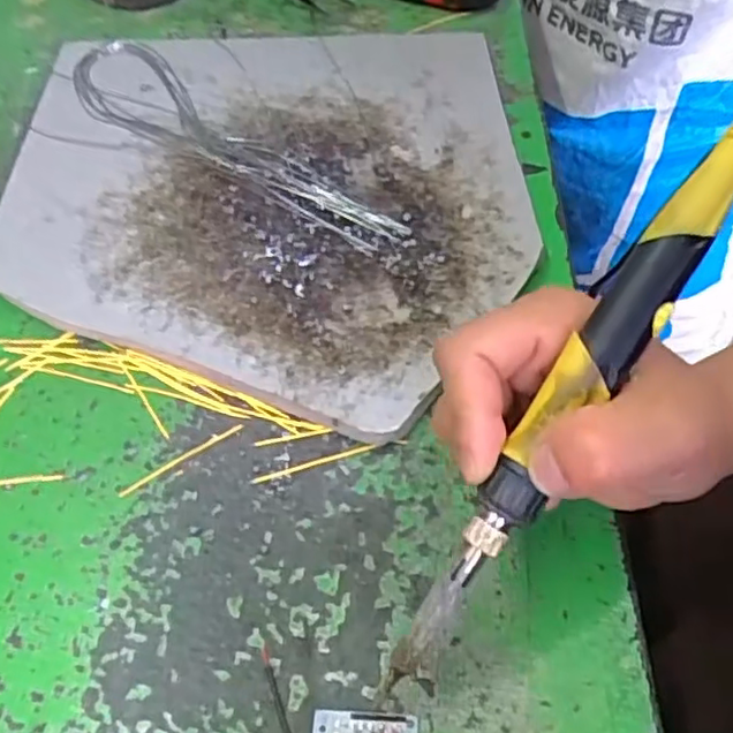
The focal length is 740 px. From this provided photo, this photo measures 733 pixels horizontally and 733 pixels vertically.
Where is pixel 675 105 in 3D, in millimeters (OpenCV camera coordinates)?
(266, -225, 633)

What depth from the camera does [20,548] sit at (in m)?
0.26

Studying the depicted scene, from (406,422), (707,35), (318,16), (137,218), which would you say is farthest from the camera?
(707,35)

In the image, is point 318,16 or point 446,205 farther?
point 318,16

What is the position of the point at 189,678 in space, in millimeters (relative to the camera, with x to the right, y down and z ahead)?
(-56, 99, 235)

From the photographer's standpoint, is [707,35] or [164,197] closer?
[164,197]

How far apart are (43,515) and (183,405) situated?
2.59 inches

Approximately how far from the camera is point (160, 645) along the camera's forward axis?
241 mm

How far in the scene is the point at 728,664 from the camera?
0.29 meters

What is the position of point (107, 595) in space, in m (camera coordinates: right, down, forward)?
(-0.088, 0.078, 0.251)

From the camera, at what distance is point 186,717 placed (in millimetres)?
228

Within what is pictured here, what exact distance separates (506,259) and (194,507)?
17.2cm

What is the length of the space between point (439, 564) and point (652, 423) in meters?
0.10

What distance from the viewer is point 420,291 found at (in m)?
0.32

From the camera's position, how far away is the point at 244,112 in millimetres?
406

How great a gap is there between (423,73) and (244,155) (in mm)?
125

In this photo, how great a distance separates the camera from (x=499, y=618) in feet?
0.81

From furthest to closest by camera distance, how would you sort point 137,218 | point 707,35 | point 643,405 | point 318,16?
point 707,35, point 318,16, point 137,218, point 643,405

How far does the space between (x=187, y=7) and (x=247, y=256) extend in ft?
0.89

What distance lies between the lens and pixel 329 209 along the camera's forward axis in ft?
1.15

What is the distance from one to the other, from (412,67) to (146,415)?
260 millimetres

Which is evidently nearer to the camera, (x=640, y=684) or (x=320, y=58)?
(x=640, y=684)

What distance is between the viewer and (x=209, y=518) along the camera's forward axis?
0.27m
